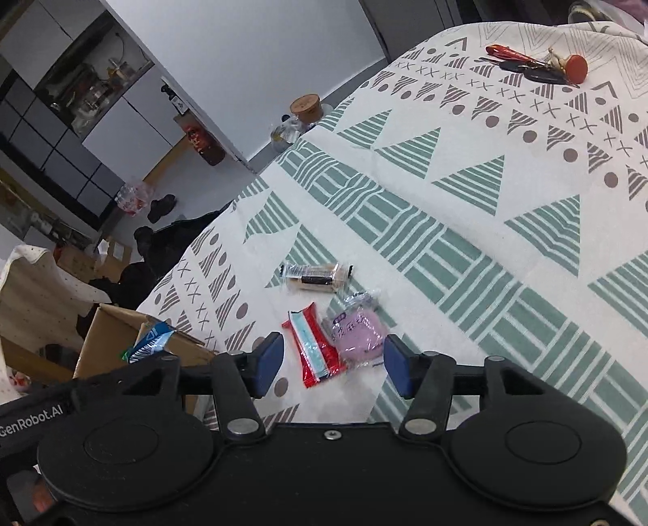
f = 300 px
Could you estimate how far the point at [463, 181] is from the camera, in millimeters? 243mm
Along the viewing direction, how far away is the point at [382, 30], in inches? 45.1in
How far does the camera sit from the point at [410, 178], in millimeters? 274mm
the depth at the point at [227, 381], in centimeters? 7.6cm
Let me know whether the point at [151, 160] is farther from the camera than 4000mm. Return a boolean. False
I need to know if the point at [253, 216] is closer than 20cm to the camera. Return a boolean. False
